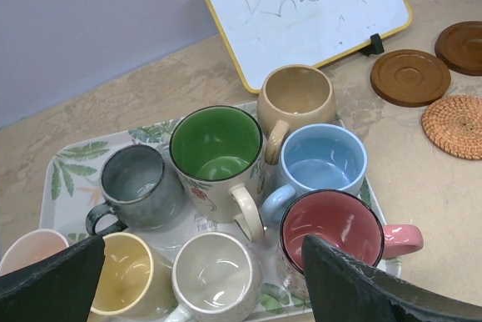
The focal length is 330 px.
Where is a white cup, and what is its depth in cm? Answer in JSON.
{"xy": [216, 275], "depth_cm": 38.9}
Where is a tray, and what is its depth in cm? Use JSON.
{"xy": [72, 192], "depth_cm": 48.7}
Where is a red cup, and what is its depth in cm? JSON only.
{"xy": [335, 215], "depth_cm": 31.6}
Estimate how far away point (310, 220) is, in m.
0.329
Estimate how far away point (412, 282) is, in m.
0.363
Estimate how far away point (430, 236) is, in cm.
38.3
